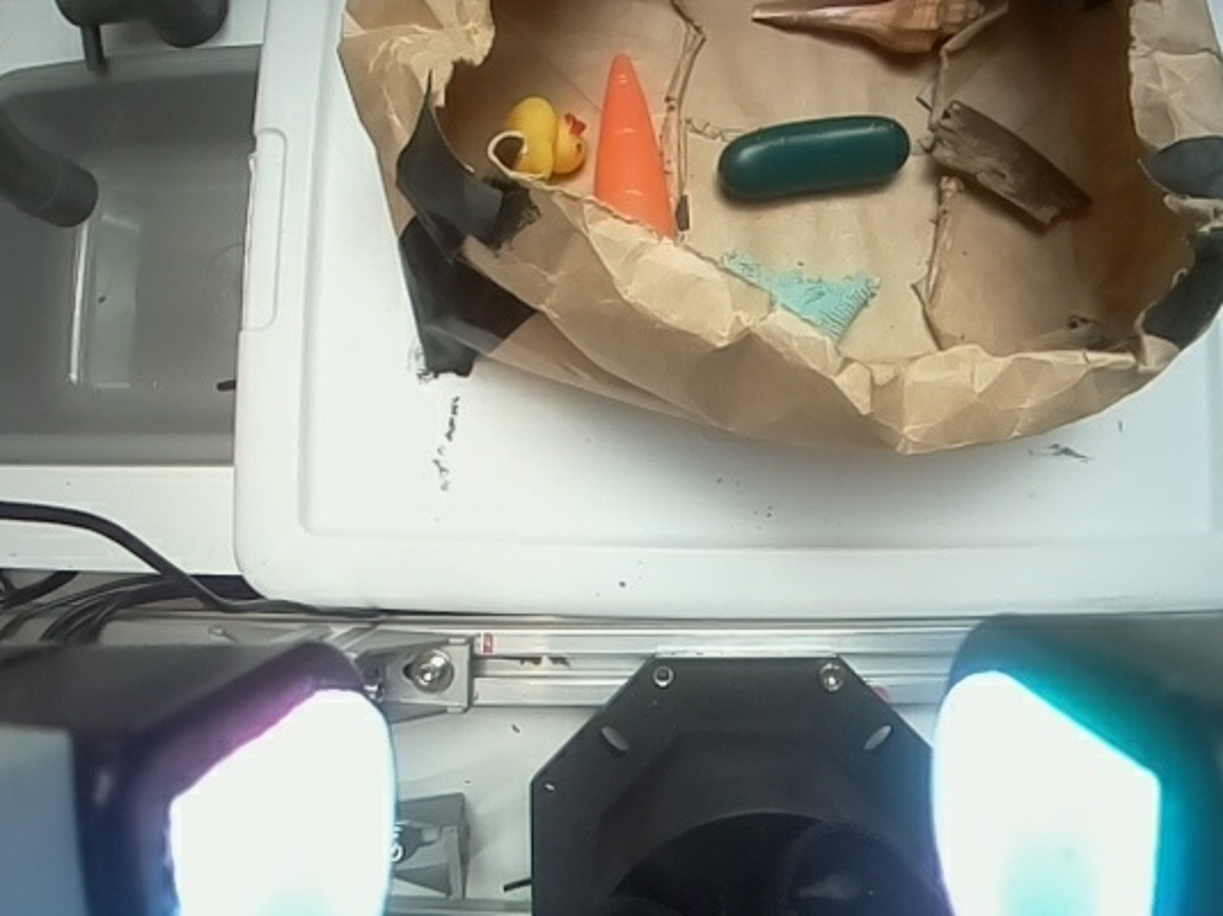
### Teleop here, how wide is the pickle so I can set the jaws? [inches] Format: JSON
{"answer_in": 1}

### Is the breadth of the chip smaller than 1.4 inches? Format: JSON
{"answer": true}

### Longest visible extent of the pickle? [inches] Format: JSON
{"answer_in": 3}

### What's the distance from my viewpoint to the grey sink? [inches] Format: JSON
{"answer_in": 12}

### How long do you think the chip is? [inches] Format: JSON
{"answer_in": 3}

